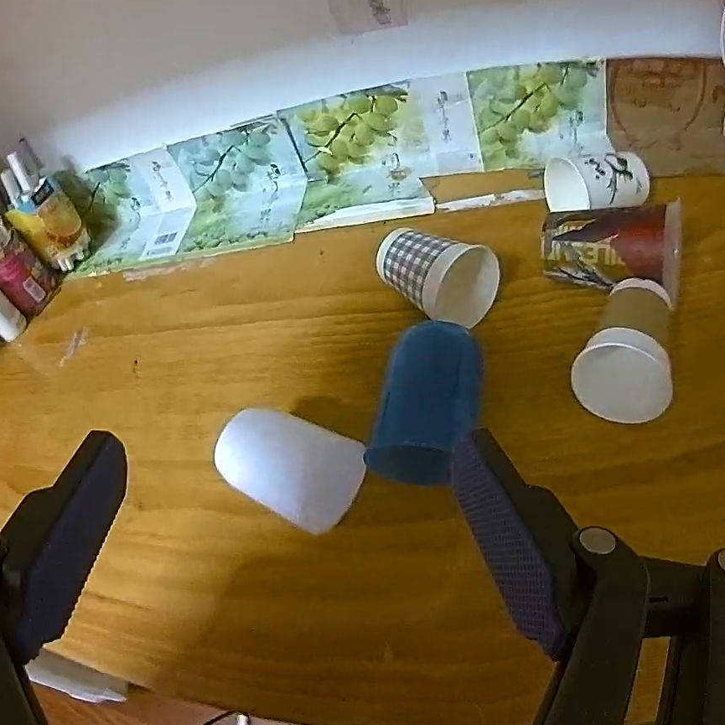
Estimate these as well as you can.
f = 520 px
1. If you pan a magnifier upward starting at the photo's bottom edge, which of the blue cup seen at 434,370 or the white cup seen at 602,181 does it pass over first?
the blue cup
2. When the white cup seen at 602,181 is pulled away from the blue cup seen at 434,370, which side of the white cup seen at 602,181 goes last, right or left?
left
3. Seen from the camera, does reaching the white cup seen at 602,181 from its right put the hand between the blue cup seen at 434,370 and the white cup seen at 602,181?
no
